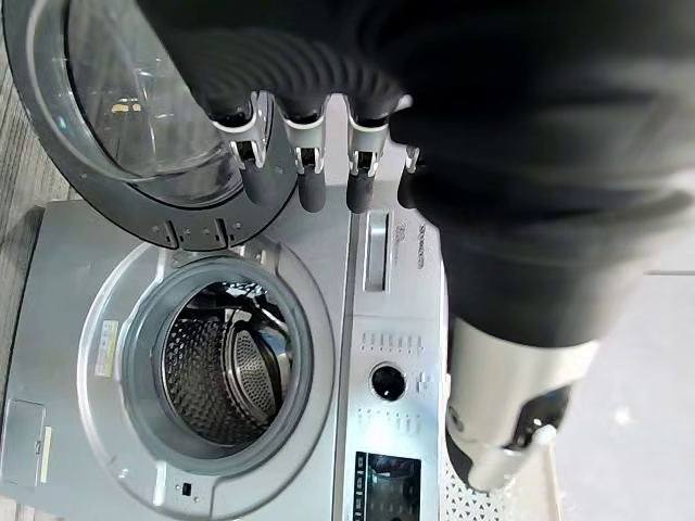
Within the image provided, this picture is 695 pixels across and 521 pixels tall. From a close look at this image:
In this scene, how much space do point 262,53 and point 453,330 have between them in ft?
0.246

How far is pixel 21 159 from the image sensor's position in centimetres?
64.4

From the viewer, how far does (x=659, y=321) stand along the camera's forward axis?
648 mm

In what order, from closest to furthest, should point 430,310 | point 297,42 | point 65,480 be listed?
point 297,42 < point 430,310 < point 65,480

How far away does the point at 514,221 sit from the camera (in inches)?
2.39

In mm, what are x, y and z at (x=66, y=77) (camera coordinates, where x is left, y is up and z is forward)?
(344, 243, 403)

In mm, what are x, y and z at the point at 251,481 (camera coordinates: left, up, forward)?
(145, -289, 483)

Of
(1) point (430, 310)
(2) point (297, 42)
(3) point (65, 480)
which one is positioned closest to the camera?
(2) point (297, 42)

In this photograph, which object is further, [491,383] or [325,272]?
[325,272]

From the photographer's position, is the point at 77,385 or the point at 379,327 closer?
the point at 379,327

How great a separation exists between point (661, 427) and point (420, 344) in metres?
0.542

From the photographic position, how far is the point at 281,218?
0.535 metres

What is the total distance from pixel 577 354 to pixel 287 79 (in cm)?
8.6

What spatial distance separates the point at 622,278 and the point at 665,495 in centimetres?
84.2

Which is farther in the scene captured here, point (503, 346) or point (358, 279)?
point (358, 279)

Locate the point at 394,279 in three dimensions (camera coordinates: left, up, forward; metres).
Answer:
(-0.059, 0.000, 0.479)

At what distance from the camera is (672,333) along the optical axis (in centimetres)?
63.9

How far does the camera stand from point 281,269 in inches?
20.51

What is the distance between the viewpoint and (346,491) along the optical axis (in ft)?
1.441

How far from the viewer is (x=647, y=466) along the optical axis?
61.5 cm

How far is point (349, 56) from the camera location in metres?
0.062

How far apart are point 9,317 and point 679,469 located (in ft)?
4.140

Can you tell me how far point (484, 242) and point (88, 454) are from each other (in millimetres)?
718
